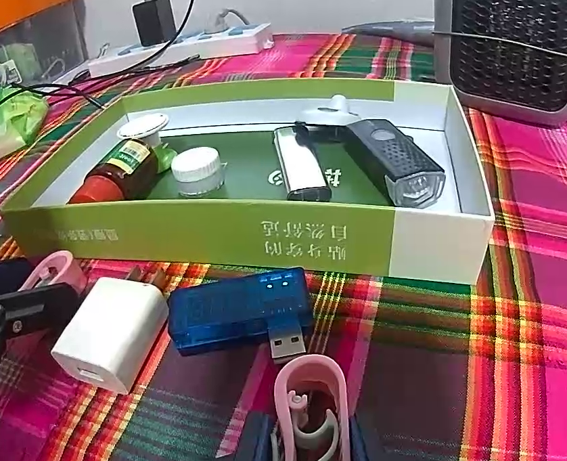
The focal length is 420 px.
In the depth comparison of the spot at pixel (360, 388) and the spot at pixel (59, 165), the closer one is the spot at pixel (360, 388).
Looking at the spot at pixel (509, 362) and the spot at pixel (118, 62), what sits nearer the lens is the spot at pixel (509, 362).
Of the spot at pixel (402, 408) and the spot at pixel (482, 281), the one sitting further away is the spot at pixel (482, 281).
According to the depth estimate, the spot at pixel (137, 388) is 14 centimetres from the camera.
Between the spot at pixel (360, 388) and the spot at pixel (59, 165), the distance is 22 centimetres.
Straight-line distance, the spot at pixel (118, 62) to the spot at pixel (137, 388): 50 centimetres.
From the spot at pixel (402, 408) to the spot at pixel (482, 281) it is 7 centimetres.
